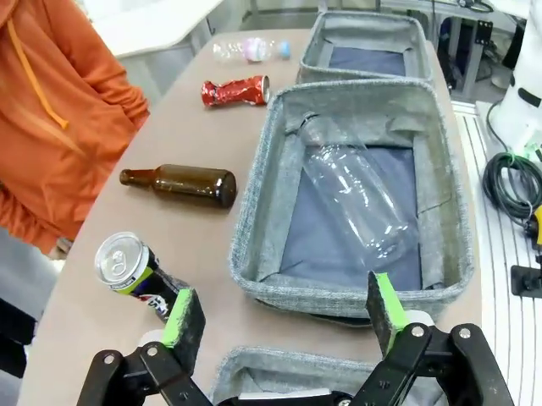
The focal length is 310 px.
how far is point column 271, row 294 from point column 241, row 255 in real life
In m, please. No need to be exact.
Around 0.05 m, point to point.
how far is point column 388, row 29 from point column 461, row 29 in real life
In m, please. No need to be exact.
Around 1.59 m, point to point.
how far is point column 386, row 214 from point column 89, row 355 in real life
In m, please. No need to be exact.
Around 0.43 m, point to point.
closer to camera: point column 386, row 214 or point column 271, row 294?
Should be point column 271, row 294.
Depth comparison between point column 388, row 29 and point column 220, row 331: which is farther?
Point column 388, row 29 is deeper.
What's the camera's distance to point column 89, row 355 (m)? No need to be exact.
Approximately 0.32 m.
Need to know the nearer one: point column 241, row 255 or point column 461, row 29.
That would be point column 241, row 255.
